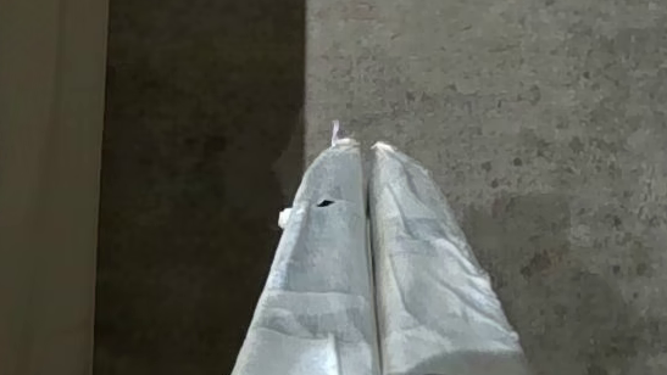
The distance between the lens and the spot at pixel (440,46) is 65.0 cm.
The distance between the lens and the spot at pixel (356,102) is 63.7 cm.
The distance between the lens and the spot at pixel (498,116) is 64.6 cm.
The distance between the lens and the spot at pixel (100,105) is 43.5 cm.
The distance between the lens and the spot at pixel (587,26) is 66.3 cm.
